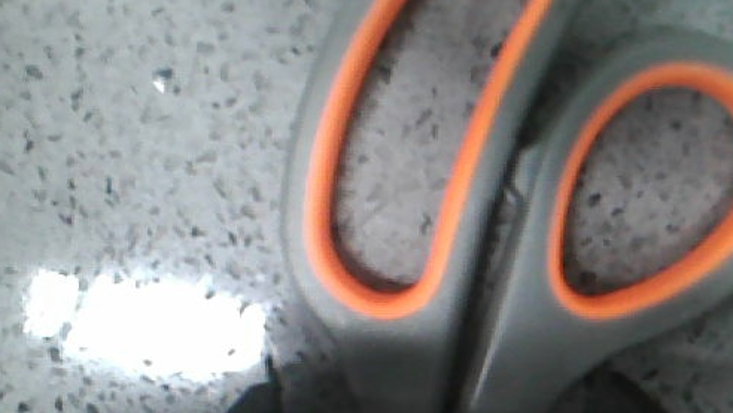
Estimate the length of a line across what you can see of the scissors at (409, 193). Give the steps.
Actual span ≈ 6.3 cm
Endpoints: (304, 96), (594, 365)
Apparent span = √((594 − 304)² + (365 − 96)²) = 396 px
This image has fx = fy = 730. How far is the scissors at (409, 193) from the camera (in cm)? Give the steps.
Depth = focal length × actual span ÷ apparent span = 730 × 6.3 ÷ 396 = 11.6 cm
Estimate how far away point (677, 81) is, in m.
0.114
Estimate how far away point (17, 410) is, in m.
0.126
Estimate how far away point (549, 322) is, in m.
0.116
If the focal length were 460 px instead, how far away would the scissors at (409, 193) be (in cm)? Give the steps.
Depth = focal length × actual span ÷ apparent span = 460 × 6.3 ÷ 396 = 7.3 cm
